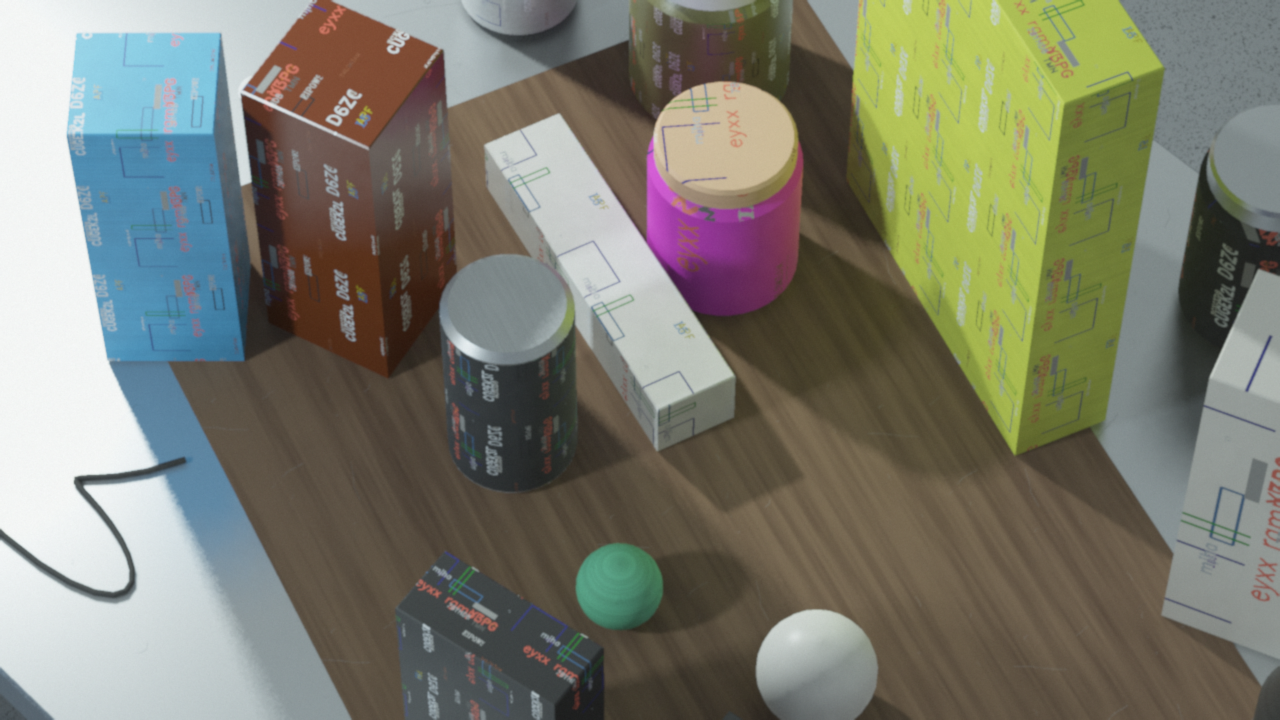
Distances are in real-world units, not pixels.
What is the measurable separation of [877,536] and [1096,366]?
139 millimetres

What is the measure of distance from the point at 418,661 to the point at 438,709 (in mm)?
35

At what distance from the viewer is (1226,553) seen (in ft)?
6.492

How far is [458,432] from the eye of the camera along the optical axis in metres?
2.059

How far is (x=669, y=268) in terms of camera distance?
83.79 inches

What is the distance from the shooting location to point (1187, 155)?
305.5 cm

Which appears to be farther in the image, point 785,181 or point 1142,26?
point 1142,26

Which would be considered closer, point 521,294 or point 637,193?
point 521,294

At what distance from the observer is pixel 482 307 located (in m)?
2.003

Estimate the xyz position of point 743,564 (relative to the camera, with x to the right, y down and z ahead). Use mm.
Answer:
(52, 102, 2063)

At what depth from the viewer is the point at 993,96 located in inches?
76.56

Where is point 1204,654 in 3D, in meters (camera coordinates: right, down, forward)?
(0.279, 0.145, 2.033)

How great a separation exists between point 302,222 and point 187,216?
59 millimetres

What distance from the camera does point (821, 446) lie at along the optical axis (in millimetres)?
2103

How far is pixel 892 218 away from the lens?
7.053ft

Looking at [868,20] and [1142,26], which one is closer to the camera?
[868,20]

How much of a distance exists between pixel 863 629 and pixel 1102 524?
0.450 ft
